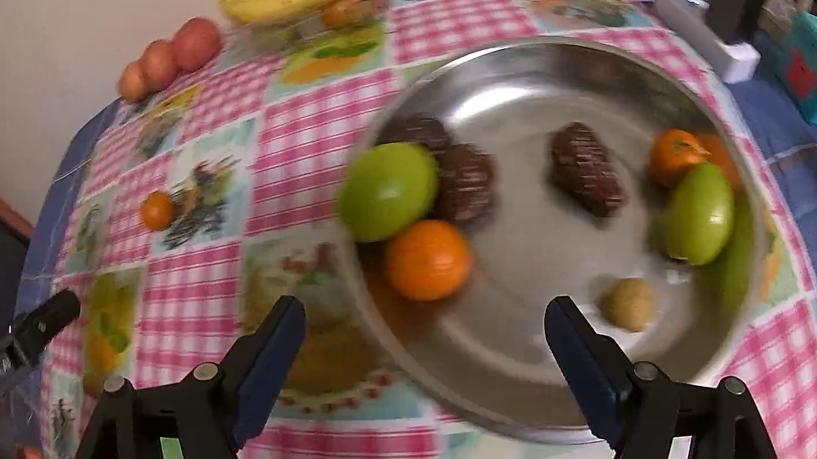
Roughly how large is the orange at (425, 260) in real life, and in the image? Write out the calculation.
True size ~ 4.0 cm
Edges: (385, 260), (472, 260)
Size in pixels = 472 - 385 = 87 px
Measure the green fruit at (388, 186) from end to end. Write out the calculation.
True size ~ 5.0 cm
Edges: (341, 218), (433, 158)
Size in pixels = sqrt((433 - 341)**2 + (218 - 158)**2) = 110 px
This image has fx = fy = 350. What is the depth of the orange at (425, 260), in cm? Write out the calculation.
Distance from the camera = focal length * true size / size in pixels = 350 * 4.0 / 87 = 16.1 cm
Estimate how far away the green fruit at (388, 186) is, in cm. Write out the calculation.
Distance from the camera = focal length * true size / size in pixels = 350 * 5.0 / 110 = 15.9 cm
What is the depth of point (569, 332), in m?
0.088
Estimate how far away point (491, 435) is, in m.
0.134
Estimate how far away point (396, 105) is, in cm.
20.2
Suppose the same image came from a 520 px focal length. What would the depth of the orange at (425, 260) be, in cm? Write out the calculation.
Distance from the camera = focal length * true size / size in pixels = 520 * 4.0 / 87 = 23.9 cm
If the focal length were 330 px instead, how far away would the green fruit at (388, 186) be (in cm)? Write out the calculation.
Distance from the camera = focal length * true size / size in pixels = 330 * 5.0 / 110 = 15.0 cm
